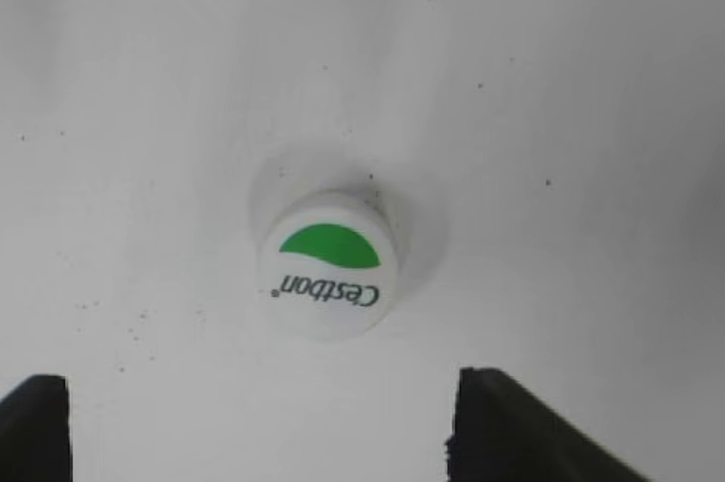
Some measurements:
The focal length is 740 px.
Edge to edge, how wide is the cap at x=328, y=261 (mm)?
Something like 30 millimetres.
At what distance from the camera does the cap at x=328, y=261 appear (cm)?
15.8 centimetres or so.
